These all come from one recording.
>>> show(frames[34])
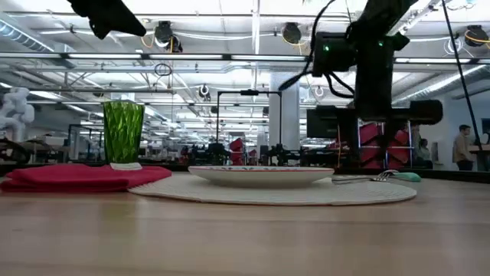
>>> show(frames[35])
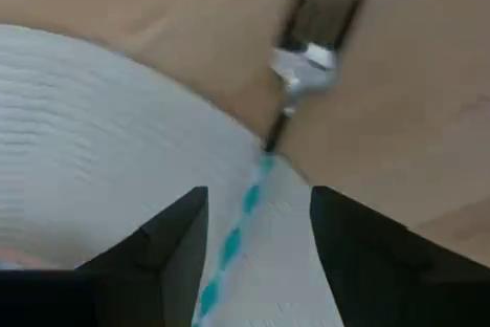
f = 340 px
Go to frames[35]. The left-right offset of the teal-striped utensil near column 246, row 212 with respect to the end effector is 2 millimetres to the left.
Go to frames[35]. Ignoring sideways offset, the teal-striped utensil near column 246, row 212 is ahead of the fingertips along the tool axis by 30 millimetres.
